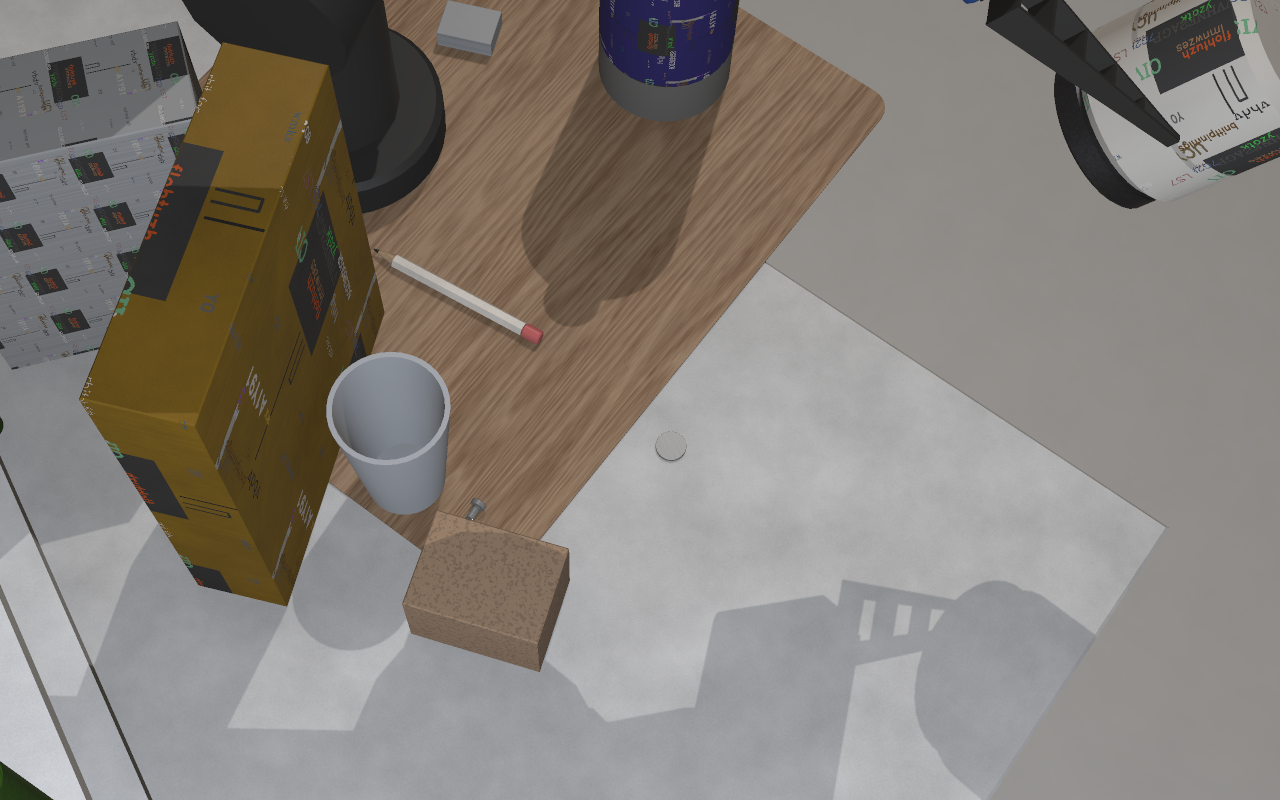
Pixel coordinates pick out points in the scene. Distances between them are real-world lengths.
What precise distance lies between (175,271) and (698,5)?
390 millimetres

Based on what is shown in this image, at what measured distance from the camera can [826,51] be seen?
2.093 m

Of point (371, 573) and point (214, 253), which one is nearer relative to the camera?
point (214, 253)

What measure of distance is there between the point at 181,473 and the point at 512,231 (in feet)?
1.137

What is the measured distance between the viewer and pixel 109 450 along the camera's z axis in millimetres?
1061

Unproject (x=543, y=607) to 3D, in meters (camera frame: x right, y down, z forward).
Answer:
(-0.053, 0.113, 0.967)

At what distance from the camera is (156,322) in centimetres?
79.7

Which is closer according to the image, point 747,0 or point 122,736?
point 122,736

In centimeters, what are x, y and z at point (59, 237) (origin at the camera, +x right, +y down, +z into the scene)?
(-31.6, -8.8, 96.3)

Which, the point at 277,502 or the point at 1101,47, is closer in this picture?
the point at 1101,47

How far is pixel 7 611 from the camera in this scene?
80.5 cm

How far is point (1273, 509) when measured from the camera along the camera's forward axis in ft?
6.151

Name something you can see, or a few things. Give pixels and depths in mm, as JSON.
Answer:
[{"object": "box", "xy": [241, 325], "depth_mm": 813}]

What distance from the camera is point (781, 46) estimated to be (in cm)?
119.1

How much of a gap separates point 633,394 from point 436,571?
183 mm

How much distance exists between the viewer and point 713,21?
3.536 ft

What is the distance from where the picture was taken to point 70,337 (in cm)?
106.3

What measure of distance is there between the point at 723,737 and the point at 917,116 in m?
1.211
